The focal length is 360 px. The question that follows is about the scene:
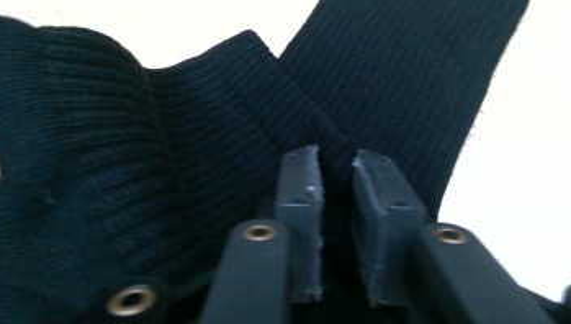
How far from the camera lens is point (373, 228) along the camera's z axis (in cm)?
7.7

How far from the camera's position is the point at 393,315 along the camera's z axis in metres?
0.084

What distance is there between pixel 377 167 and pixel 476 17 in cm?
8.0

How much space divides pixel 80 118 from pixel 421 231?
8.7 centimetres

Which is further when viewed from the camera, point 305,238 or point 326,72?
point 326,72

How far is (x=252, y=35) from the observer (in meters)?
0.133

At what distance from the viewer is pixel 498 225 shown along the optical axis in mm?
104

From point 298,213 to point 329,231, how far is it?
0.022 m

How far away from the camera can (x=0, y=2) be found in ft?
0.567

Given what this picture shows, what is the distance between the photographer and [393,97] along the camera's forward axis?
11.4 centimetres

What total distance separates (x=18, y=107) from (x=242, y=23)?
3.49 inches

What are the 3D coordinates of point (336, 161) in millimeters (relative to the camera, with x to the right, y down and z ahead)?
(15, 0, 102)

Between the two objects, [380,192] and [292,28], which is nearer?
[380,192]

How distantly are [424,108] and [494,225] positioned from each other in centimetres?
4.2

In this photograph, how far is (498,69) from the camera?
12.1cm

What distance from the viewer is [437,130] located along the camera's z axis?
10.4 cm

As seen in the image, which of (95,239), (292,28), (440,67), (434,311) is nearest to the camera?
(434,311)

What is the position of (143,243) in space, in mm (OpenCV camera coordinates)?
(-35, 20, 88)

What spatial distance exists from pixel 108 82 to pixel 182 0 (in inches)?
3.08

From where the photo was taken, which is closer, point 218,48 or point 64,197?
point 64,197

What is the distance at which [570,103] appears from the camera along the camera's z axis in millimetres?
119

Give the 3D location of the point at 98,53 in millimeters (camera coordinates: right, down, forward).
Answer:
(-52, -30, 102)

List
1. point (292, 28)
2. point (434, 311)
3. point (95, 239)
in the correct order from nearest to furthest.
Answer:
point (434, 311) < point (95, 239) < point (292, 28)
